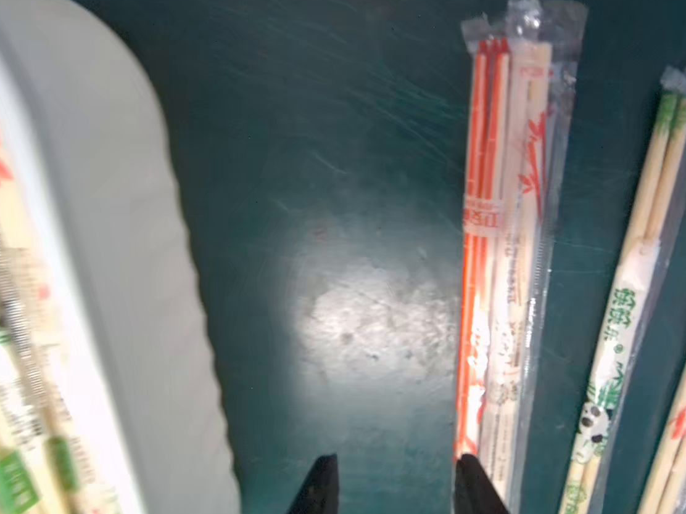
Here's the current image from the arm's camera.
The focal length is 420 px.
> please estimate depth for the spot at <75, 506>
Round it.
Approximately 8 inches.
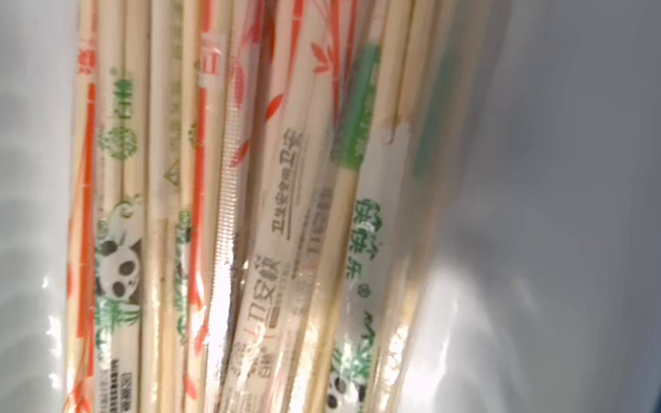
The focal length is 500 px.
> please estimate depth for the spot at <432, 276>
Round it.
Approximately 6 inches.
